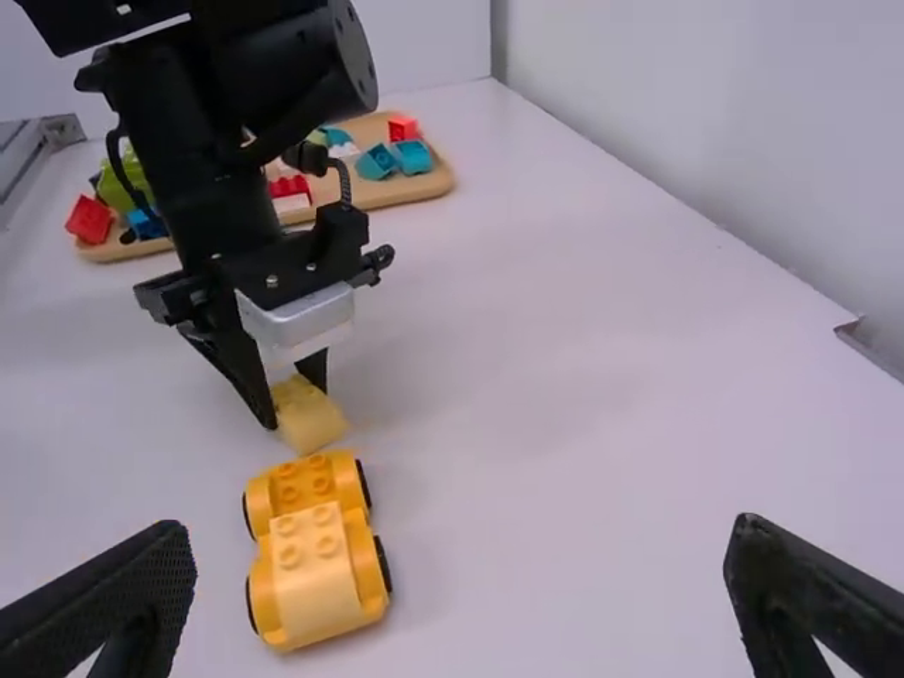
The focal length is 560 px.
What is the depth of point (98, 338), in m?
0.426
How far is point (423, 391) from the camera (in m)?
0.362
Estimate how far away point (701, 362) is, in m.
0.370
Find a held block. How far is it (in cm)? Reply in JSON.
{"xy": [305, 414], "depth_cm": 32.7}
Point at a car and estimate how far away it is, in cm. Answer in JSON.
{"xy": [314, 564], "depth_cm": 23.1}
